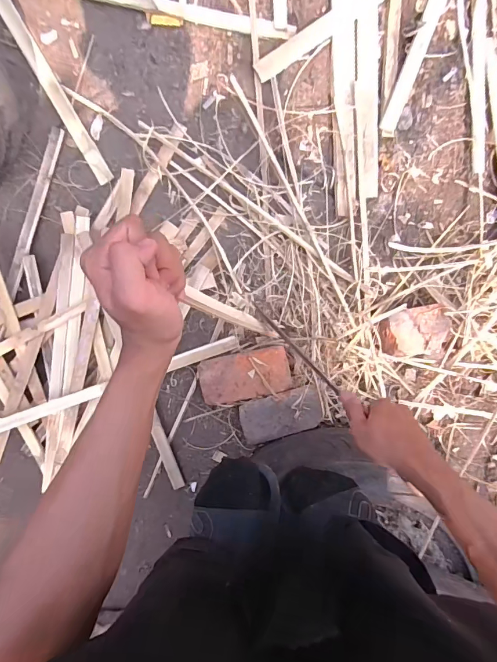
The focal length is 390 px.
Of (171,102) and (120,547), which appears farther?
(171,102)

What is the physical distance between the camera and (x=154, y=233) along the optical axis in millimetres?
316

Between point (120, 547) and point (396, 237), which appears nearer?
point (120, 547)

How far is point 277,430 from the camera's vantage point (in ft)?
2.444

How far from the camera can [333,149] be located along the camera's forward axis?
0.761m

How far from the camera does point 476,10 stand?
2.437ft

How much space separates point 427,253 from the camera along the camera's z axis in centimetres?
76.1

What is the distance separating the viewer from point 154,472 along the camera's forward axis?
80.6cm

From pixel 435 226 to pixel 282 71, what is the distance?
395mm

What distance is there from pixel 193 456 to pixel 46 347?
0.368m

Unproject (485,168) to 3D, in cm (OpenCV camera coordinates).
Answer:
(42.9, -28.6, 75.4)

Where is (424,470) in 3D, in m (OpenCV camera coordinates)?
(0.197, 0.158, 0.423)

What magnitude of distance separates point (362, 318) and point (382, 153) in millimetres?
300

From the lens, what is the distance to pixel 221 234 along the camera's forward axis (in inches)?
31.13

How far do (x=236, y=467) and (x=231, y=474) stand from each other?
12mm

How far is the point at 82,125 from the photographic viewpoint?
786mm

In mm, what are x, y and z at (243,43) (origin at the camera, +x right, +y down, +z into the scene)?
(-10, -505, 766)

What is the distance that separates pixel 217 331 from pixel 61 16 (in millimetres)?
640

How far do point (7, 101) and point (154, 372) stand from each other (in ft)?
1.788

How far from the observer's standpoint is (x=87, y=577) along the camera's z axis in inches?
11.38
